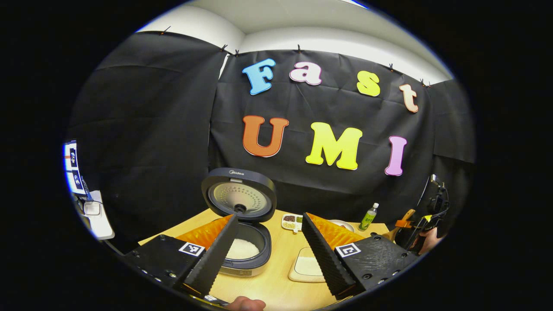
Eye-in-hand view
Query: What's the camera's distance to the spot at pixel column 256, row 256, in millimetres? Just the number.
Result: 275
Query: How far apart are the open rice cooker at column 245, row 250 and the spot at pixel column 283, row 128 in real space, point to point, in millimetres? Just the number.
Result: 760
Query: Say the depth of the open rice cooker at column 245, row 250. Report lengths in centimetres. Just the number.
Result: 36.4
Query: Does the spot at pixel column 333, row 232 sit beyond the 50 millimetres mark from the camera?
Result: Yes.
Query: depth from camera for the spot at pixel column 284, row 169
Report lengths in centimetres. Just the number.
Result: 85.6
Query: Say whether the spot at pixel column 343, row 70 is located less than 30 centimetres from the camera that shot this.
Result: No.
